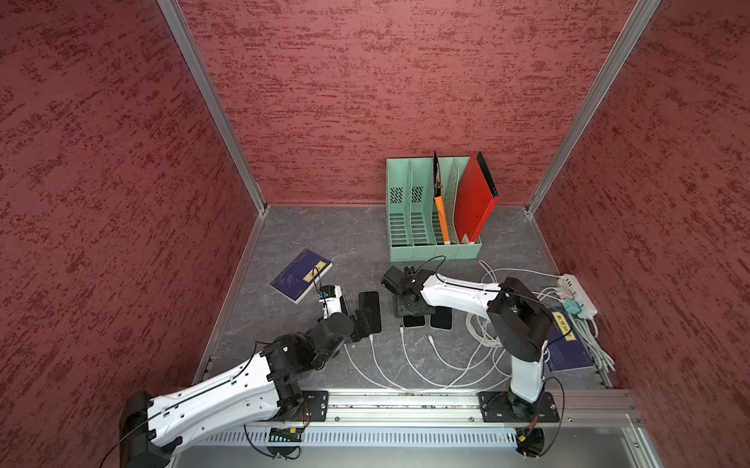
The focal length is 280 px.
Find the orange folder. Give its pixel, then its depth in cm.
(437, 178), 90.0 cm
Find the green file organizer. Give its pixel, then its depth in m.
(414, 229), 1.154 m
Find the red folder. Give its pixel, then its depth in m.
(473, 195), 0.997 m
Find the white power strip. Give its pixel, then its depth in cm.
(588, 310), 90.0 cm
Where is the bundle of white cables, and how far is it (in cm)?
(551, 297), 92.4 cm
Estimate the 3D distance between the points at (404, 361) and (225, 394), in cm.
49.5
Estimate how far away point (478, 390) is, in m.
0.792
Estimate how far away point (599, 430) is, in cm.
76.8
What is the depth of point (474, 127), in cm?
98.1
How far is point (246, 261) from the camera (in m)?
1.090
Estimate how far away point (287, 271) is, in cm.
101.7
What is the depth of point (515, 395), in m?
0.656
